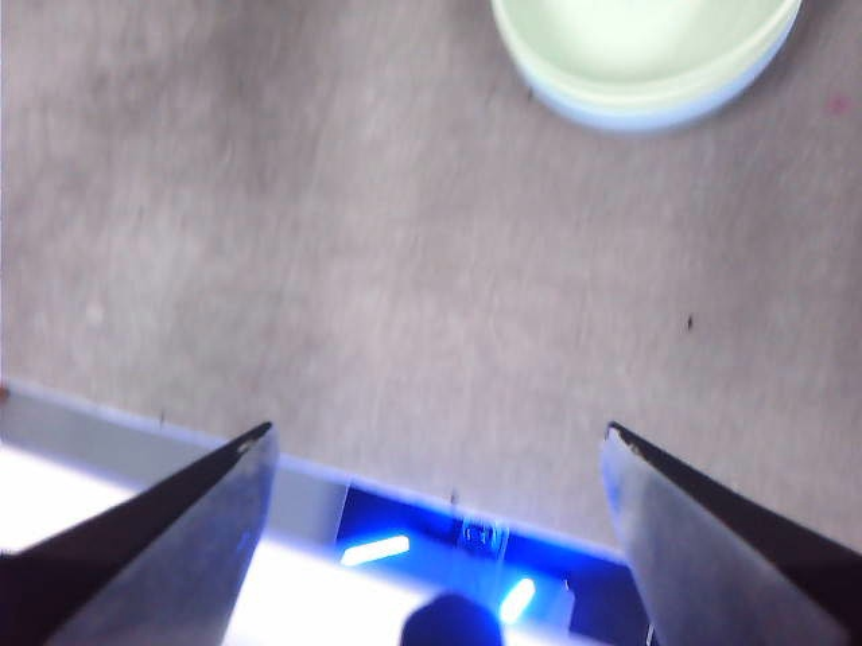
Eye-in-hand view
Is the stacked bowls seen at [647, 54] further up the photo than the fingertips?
yes

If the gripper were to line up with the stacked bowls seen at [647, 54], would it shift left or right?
right

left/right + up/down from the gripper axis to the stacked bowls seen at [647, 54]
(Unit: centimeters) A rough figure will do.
right: 11, up: 9

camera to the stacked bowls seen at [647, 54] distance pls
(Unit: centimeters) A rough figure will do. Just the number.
33

